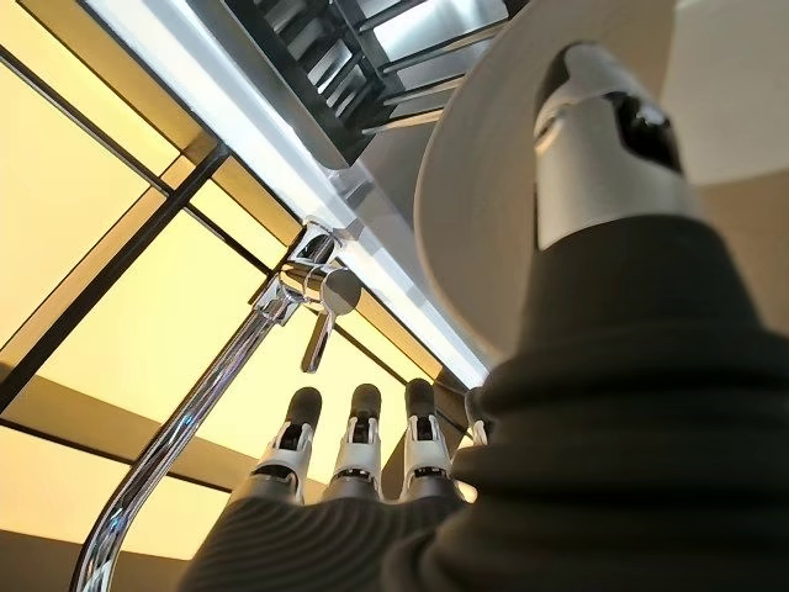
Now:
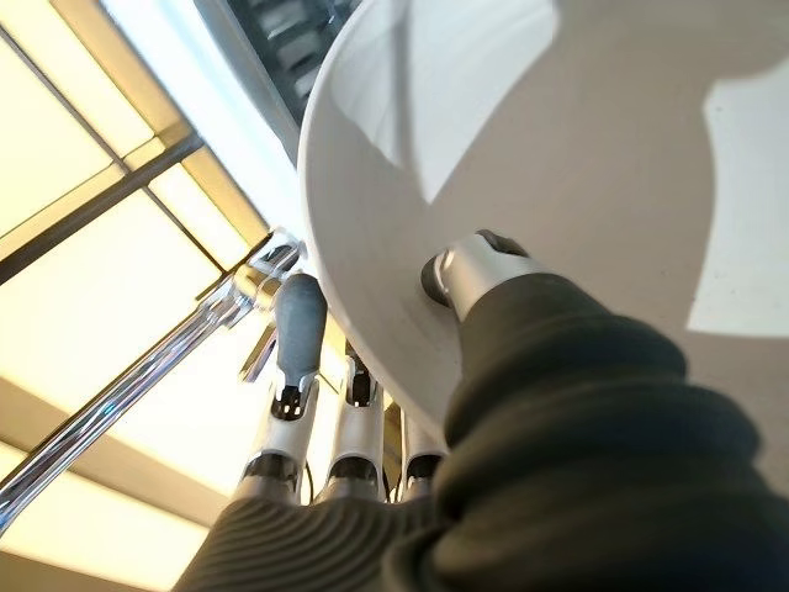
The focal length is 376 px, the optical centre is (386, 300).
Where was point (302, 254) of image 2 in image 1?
[337, 242]
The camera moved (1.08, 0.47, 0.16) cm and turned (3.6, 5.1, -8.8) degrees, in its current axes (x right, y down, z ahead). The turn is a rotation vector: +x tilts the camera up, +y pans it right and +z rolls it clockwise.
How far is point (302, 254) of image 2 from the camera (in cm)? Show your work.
In image 1: (337, 242)
Lens distortion: small
With the camera's turn undone = (337, 242) rotated by (-3.6, -5.1, 8.8) degrees = (311, 256)
Parallax in x = 311 - 302 = 9 px, too small to triangulate
Depth ≈ 40.1 cm
